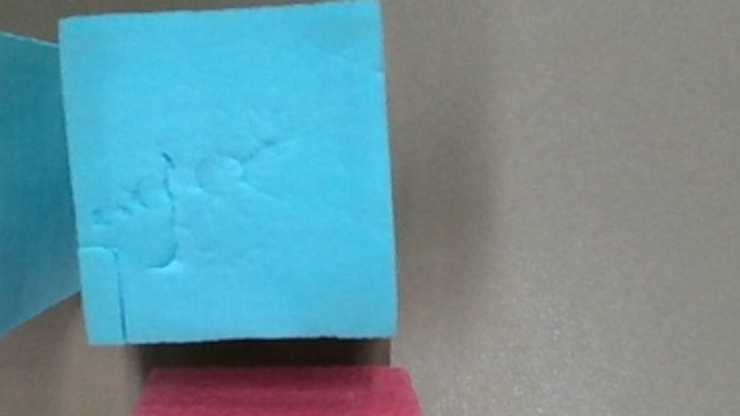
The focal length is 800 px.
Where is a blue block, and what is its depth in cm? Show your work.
Pixel: (229, 128)
Edge pixels: (219, 10), (238, 337)
Size in pixels = √((238 - 219)² + (337 - 10)²) = 328 px
True size ≈ 5.9 cm
Distance = focal length × true size / size in pixels = 800 × 5.9 / 328 = 14.4 cm
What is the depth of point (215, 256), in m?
0.15
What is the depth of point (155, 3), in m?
0.20
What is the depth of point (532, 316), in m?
0.20
